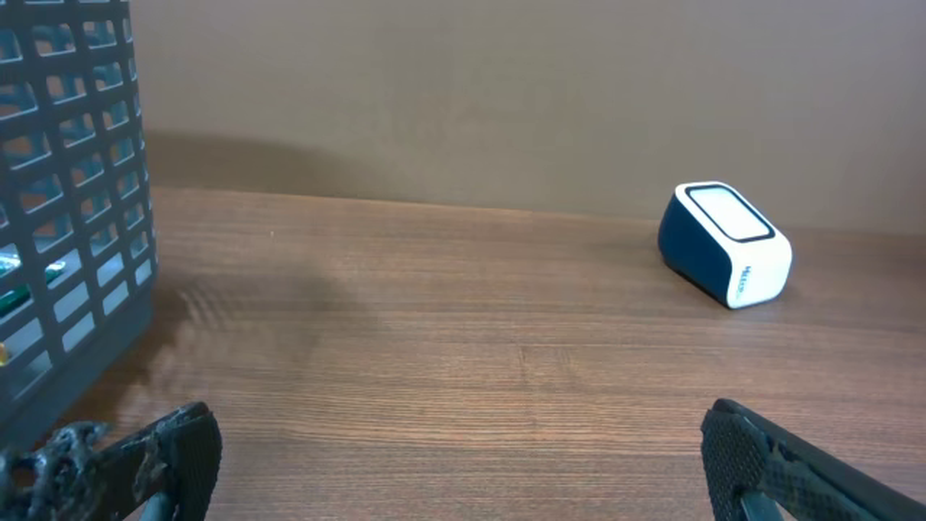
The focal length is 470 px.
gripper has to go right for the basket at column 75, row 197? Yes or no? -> No.
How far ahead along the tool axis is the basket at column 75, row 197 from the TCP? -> Looks like 18.0 centimetres.
